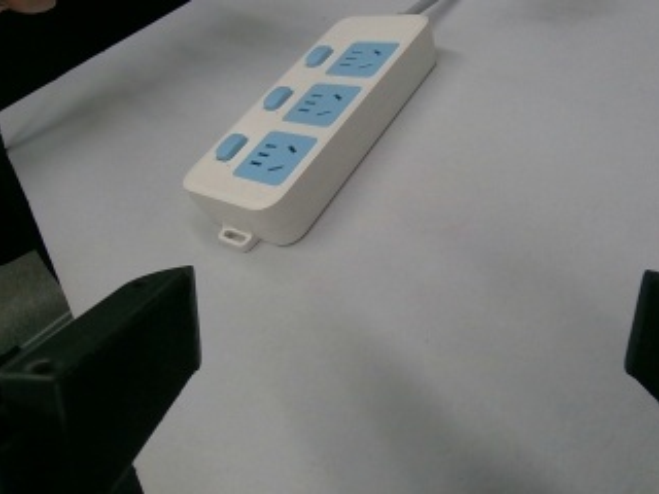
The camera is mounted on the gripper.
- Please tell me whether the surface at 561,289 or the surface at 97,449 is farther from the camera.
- the surface at 561,289
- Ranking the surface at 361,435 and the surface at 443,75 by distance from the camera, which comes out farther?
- the surface at 443,75
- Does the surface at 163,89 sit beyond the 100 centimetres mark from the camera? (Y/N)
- N
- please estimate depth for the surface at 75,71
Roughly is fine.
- 50 centimetres
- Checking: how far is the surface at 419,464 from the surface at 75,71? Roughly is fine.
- 54 centimetres
